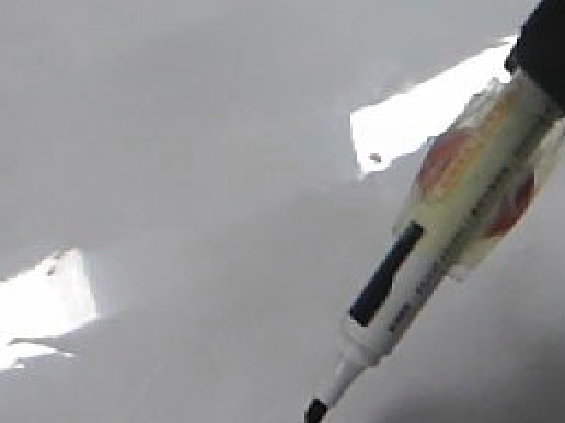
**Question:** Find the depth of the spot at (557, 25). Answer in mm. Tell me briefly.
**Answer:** The camera sees the spot at (557, 25) at a depth of 246 mm.

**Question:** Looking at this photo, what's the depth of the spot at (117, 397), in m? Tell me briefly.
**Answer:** The range from the camera to the spot at (117, 397) is 0.286 m.

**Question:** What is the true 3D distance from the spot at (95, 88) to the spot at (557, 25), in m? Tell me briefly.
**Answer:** The 3D distance between the spot at (95, 88) and the spot at (557, 25) comes to 0.166 m.

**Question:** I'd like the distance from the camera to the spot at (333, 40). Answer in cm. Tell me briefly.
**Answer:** The depth of the spot at (333, 40) is 42.2 cm.

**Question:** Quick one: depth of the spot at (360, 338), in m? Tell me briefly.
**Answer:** The camera is separated from the spot at (360, 338) by 0.259 m.

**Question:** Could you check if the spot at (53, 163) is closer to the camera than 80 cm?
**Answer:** Yes

